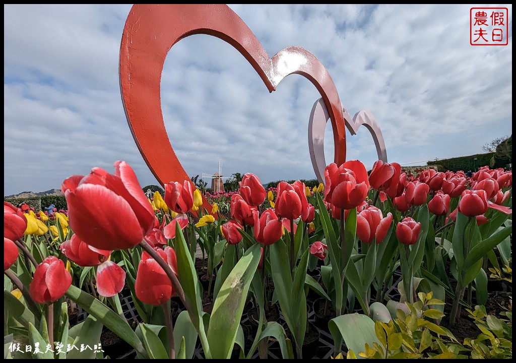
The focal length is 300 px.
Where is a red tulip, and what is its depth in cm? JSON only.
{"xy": [109, 207], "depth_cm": 19.1}
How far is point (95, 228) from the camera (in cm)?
19.6
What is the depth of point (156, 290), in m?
0.25
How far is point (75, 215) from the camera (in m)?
0.19
